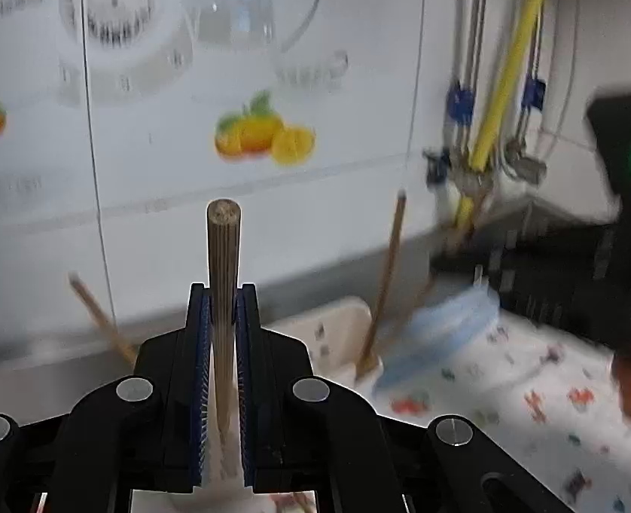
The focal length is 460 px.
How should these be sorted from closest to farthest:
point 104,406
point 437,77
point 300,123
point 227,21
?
1. point 104,406
2. point 227,21
3. point 300,123
4. point 437,77

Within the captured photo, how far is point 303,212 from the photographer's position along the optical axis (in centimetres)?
45.4

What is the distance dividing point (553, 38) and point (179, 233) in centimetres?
62.1

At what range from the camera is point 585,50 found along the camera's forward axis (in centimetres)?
56.6

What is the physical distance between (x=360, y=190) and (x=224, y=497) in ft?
1.078

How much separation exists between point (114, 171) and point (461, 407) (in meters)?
0.431

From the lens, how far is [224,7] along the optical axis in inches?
12.06

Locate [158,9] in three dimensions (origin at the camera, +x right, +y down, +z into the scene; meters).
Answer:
(-0.106, -0.173, 0.279)

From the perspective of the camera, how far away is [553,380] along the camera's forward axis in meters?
0.524

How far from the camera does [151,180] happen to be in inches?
13.52

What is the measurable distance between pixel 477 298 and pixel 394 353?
185 millimetres

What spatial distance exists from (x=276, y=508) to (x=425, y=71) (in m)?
0.452

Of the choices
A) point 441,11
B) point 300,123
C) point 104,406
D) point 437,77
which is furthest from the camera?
point 437,77

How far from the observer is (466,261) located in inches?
10.45

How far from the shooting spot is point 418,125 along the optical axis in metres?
0.493

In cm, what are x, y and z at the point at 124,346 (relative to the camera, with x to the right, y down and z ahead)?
(-12.4, 6.3, 28.7)

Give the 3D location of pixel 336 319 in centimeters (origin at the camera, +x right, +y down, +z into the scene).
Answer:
(1.9, 5.5, 40.6)

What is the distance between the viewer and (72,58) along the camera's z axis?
0.857 ft

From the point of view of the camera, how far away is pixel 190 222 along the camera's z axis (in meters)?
0.384

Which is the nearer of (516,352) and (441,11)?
(441,11)

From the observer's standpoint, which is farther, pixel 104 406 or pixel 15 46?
pixel 15 46

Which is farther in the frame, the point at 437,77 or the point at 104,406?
the point at 437,77

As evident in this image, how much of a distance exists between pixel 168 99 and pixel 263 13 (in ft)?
0.339
